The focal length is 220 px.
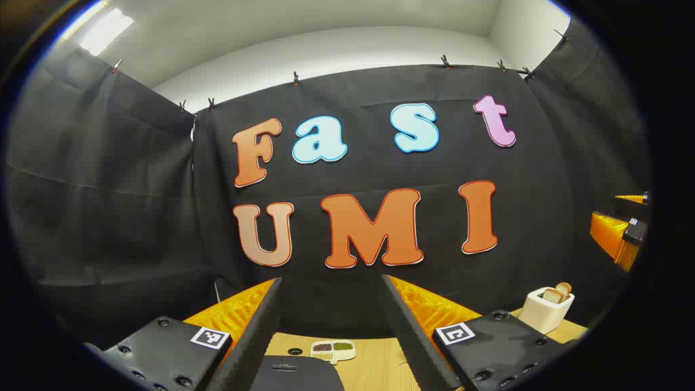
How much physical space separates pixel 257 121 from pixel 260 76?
68.4 cm

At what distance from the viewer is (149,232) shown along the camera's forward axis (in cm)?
58.8

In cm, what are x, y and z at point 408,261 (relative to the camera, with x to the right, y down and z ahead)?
(22.1, 26.8, 71.3)

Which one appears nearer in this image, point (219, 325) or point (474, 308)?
point (219, 325)

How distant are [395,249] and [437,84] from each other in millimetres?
815

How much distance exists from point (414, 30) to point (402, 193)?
2215 mm

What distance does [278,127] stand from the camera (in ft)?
2.95

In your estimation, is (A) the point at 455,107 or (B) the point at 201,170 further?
(B) the point at 201,170

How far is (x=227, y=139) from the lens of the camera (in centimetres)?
96.5

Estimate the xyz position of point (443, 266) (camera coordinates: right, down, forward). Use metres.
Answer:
(0.350, 0.294, 0.690)

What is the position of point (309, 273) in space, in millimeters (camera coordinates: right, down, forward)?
(-143, 354, 796)

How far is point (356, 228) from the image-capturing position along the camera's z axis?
0.77 metres

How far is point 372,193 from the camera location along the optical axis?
777mm

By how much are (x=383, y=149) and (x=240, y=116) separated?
787mm

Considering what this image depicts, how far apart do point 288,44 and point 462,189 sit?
1.86 metres

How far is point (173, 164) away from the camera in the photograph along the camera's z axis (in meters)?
0.81

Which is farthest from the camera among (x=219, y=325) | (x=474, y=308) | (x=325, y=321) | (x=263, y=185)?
(x=263, y=185)

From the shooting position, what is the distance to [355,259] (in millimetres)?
756

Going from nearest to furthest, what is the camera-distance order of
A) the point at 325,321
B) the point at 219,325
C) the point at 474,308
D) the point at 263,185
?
the point at 219,325, the point at 474,308, the point at 325,321, the point at 263,185

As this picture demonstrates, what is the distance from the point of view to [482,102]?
0.73 meters

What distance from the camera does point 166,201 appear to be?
73.6cm

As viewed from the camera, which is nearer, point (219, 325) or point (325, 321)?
point (219, 325)

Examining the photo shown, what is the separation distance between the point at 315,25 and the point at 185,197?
2012 millimetres
